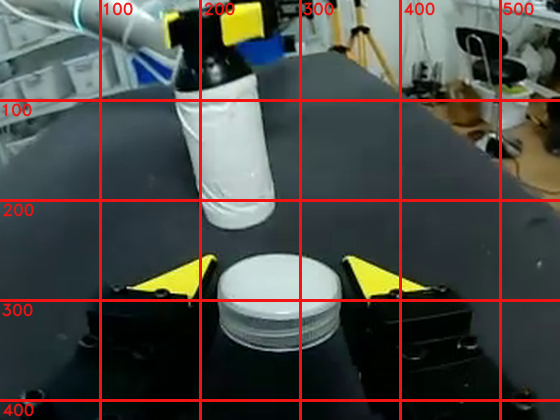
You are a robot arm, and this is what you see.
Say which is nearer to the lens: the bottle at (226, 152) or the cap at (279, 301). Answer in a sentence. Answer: The cap is nearer.
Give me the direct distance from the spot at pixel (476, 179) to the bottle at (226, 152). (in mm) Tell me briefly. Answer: About 230 millimetres apart.
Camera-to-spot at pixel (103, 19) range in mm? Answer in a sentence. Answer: The spot at pixel (103, 19) sits about 432 millimetres away.
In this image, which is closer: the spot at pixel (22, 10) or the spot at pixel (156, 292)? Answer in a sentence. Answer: The nearer one is the spot at pixel (156, 292).
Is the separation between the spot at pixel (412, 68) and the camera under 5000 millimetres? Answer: yes
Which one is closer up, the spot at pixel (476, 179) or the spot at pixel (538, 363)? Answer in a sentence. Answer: The spot at pixel (538, 363) is in front.
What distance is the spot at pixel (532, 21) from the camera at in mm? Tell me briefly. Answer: Somewhere near 1317 millimetres.
